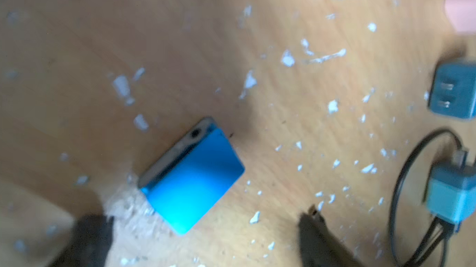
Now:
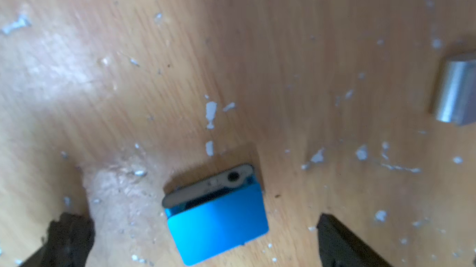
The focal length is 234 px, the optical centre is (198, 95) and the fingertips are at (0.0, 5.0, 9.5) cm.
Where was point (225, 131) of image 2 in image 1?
[148, 98]
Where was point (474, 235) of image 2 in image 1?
[417, 84]
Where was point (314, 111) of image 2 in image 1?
[224, 40]
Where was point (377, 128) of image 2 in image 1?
[290, 29]
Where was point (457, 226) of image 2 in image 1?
[400, 84]
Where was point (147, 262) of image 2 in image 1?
[139, 259]
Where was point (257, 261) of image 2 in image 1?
[245, 202]
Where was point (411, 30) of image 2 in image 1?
out of view
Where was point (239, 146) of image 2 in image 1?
[170, 106]
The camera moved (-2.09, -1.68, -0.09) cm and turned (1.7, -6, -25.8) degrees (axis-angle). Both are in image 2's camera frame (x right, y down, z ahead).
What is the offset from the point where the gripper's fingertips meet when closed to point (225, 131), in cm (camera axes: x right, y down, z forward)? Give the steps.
In image 1: (148, 98)
Lens distortion: small
Without the rotation = (148, 98) rotated by (-1.7, 6, 25.8) degrees = (174, 88)
Disparity in x = 174 - 225 = -51 px
Pixels from centre = 174 - 198 = -24 px
Depth = (focal length * move right - pixels from centre * move ahead) / disparity = (234 * (-2.09) - (-24) * (-0.09)) / (-51) = (-489.06 - 2.16) / (-51) = -491.22 / (-51) = 9.6 cm
Right of the camera = (x - centre x) * depth / focal length = (225 - 198) * 9.6 / 234 = 1.1 cm
Down from the camera = (y - centre y) * depth / focal length = (131 - 95) * 9.6 / 234 = 1.5 cm
From the fingertips = (right, down, depth) - fingertips = (1.1, 1.5, 9.6) - (0.0, 5.0, 9.5) = (1.1, -3.5, 0.1) cm
Between the fingers? no
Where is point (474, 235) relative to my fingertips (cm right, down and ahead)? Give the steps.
In image 1: (417, 84)
Lens distortion: small, but non-square pixels can throw off triangulation
Depth by eye: about 16.5 cm
Right of the camera: about 19.6 cm
Down from the camera: about 9.4 cm
From the fingertips = (right, down, depth) - fingertips = (19.6, 9.4, 16.5) - (0.0, 5.0, 9.5) = (19.6, 4.4, 7.0) cm
Between the fingers? no
